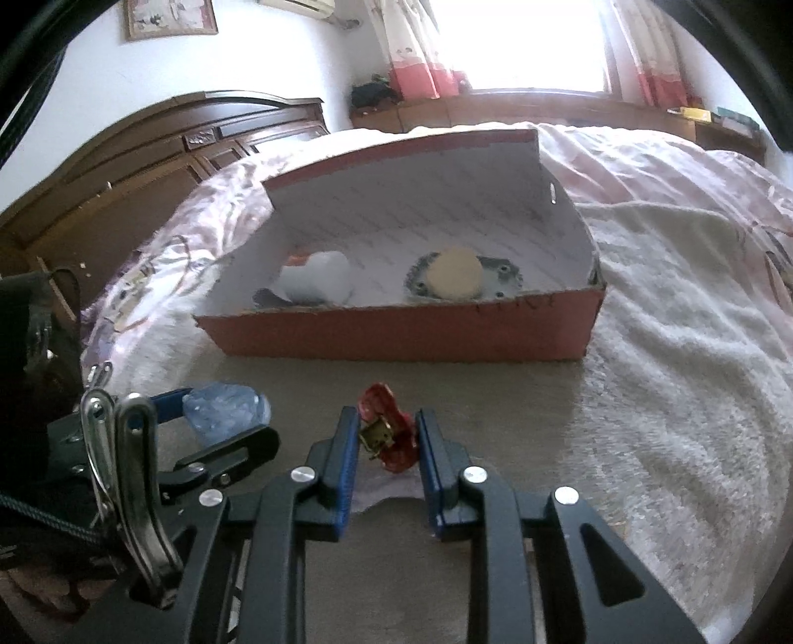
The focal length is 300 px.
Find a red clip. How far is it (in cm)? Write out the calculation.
Position in the image: (386, 432)
Endpoints: (360, 396), (413, 464)
Apparent size = √((413 − 360)² + (464 − 396)²) = 86 px
Actual size ≈ 3.5 cm
Depth = focal length × actual size / apparent size = 300 × 3.5 / 86 = 12.2 cm
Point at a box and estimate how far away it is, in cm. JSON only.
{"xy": [400, 199], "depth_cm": 26.8}
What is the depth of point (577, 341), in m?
0.136
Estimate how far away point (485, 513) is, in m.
0.062
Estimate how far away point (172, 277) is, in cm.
44.3
